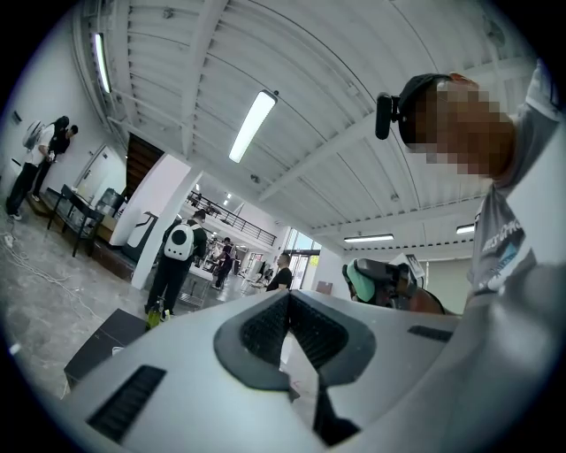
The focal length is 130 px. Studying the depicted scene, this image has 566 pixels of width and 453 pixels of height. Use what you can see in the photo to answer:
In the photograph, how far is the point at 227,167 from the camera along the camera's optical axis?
2.620 metres

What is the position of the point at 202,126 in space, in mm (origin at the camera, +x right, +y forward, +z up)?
(-1383, 1716, 1664)

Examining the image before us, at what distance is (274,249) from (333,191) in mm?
3752

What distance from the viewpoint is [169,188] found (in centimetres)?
266.2

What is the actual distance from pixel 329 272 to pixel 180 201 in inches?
198.00

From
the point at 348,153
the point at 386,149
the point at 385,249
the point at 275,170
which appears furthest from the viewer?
the point at 385,249

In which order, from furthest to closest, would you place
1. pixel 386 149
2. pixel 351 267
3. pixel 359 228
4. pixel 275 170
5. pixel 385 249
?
pixel 385 249, pixel 359 228, pixel 275 170, pixel 386 149, pixel 351 267

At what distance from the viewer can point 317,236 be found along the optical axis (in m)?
4.078

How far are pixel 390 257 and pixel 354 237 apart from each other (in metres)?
1.798

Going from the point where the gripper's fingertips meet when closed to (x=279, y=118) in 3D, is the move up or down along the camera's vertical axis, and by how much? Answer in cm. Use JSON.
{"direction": "up", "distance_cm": 137.9}

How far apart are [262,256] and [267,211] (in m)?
2.734

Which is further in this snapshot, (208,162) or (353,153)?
(208,162)

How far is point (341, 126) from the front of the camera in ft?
4.070

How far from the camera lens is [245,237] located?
4.942m

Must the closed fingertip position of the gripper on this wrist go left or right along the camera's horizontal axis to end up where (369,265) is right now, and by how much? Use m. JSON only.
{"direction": "right", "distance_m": 0.147}

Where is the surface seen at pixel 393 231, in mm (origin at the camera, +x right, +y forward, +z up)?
(2628, 2725, -147)

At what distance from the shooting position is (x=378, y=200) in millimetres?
2058

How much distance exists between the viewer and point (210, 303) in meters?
2.404

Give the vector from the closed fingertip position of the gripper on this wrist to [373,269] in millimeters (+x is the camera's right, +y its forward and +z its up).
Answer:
(156, 104, -28)

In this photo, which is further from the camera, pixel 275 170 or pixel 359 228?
pixel 359 228

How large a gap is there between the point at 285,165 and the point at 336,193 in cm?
104.9

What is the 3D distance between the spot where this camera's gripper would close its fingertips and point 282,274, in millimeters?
1976

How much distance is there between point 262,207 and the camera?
10.640 ft

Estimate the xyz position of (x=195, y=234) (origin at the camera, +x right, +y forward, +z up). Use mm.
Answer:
(-1218, 1633, -119)

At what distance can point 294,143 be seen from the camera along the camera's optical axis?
66.13 inches

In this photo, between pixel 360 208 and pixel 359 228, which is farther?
pixel 359 228

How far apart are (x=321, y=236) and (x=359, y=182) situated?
2.491 meters
